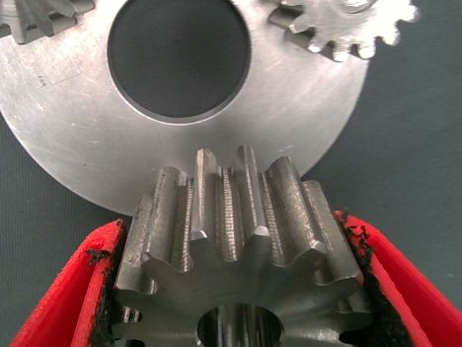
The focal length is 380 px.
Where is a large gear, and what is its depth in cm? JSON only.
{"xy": [241, 272], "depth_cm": 6.8}
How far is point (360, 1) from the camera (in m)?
0.105
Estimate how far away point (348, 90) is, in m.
0.144
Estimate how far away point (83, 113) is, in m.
0.141
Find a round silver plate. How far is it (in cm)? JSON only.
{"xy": [103, 145], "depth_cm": 14.6}
